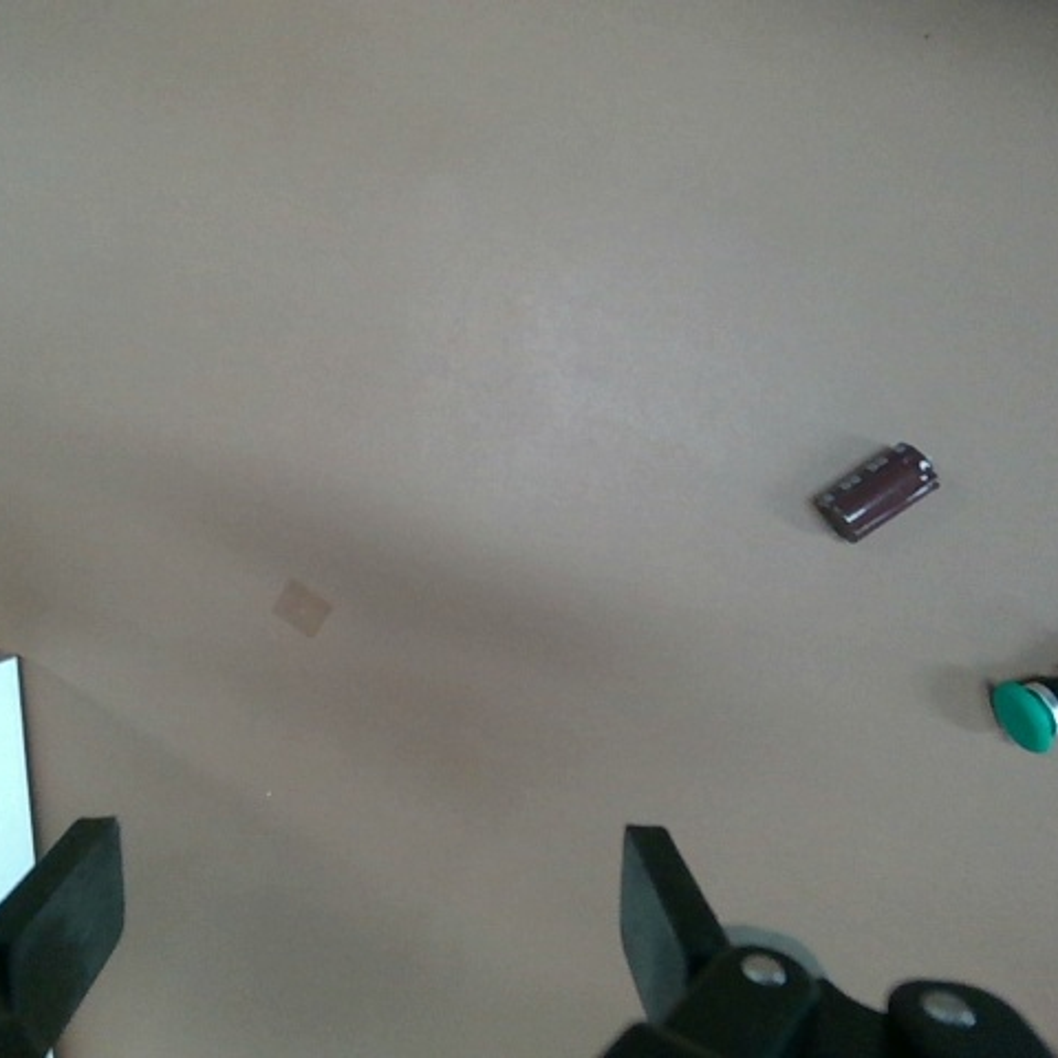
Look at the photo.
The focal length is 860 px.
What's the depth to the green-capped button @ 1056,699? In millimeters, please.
The camera is separated from the green-capped button @ 1056,699 by 433 mm.
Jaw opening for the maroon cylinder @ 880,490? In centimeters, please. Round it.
The real-world width of the maroon cylinder @ 880,490 is close to 3 cm.
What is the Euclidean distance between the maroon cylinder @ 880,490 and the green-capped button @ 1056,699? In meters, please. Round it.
The green-capped button @ 1056,699 lies at a distance from the maroon cylinder @ 880,490 of about 0.14 m.
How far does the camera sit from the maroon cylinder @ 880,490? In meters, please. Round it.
Measured from the camera, the maroon cylinder @ 880,490 is 0.43 m away.
